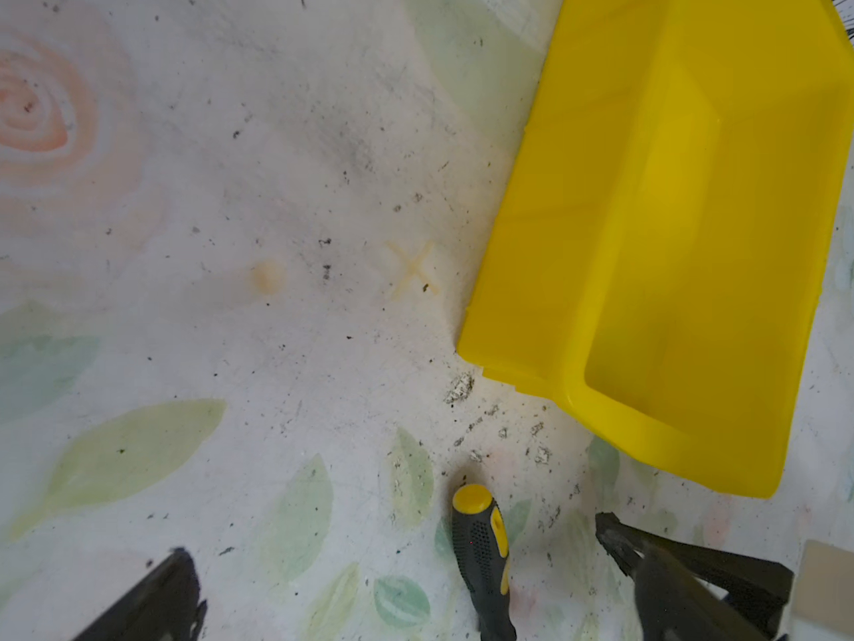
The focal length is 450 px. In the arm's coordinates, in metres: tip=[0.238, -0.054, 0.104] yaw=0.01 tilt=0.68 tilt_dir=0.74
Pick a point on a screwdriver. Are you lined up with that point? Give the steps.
Screwdriver: at (477, 525)
Where the gripper would land if it went straight down: (290, 456)
Offset right in the picture ≈ 0.077 m
Offset up in the picture ≈ -0.036 m
Picture right, in the arm's axes = (cos(yaw), sin(yaw)) = (cos(0.01), sin(0.01)) = (1.000, 0.010)
Picture up, in the arm's axes = (-sin(yaw), cos(yaw)) = (-0.010, 1.000)
Move = offset right × picture right + offset up × picture up = 0.077 × (1.000, 0.010) + (-0.036) × (-0.010, 1.000) = (0.077, -0.035) m
Target = tip + move = (0.238, -0.054) + (0.077, -0.035) = (0.315, -0.089) m
Distance to move = √(0.077² + (-0.035)²) = 0.085 m
Lined up (within 0.02 m)? 0.085 ≥ 0.02, so no
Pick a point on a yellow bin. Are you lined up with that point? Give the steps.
Yellow bin: at (641, 309)
Where the gripper would land if it went straight down: (290, 456)
Offset right in the picture ≈ 0.227 m
Offset up in the picture ≈ 0.054 m
Picture right, in the arm's axes = (cos(yaw), sin(yaw)) = (cos(0.01), sin(0.01)) = (1.000, 0.010)
Picture up, in the arm's axes = (-sin(yaw), cos(yaw)) = (-0.010, 1.000)
Move = offset right × picture right + offset up × picture up = 0.227 × (1.000, 0.010) + 0.054 × (-0.010, 1.000) = (0.226, 0.056) m
Target = tip + move = (0.238, -0.054) + (0.226, 0.056) = (0.464, 0.002) m
Distance to move = √(0.226² + 0.056²) = 0.233 m
Lined up (within 0.02 m)? 0.233 ≥ 0.02, so no
